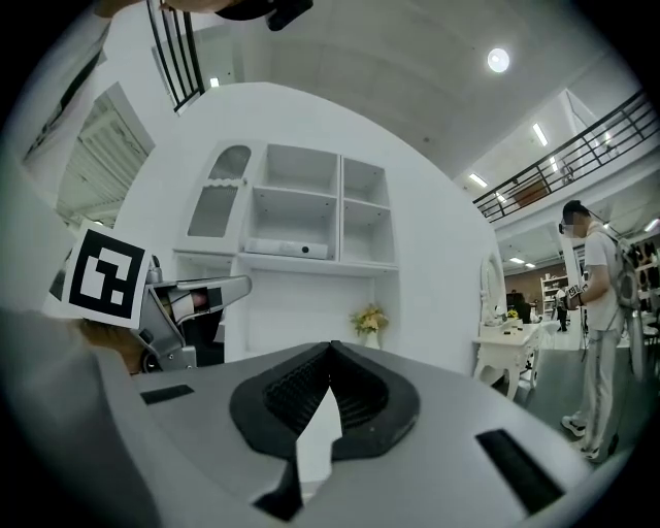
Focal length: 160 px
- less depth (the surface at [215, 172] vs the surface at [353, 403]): The surface at [353, 403].
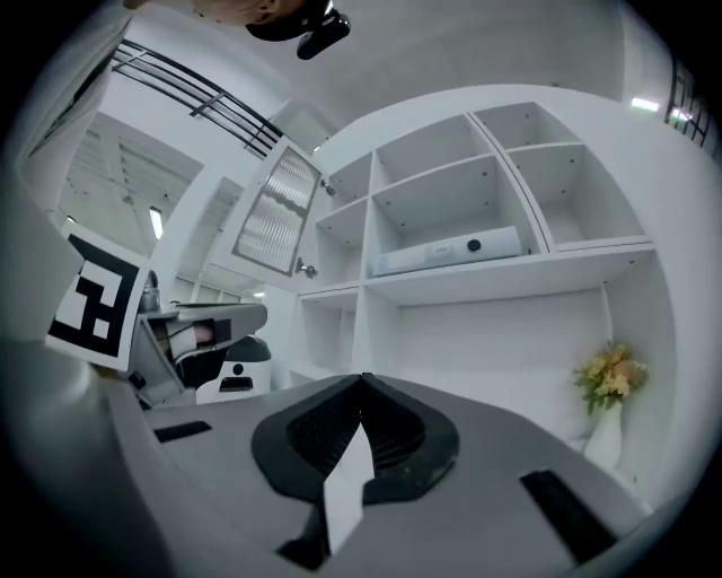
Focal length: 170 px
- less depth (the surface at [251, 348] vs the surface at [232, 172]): The surface at [251, 348].
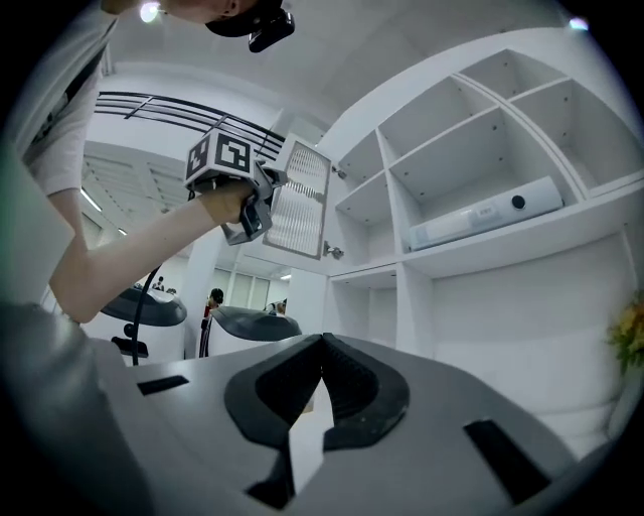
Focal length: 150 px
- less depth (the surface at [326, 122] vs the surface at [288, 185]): The surface at [288, 185].
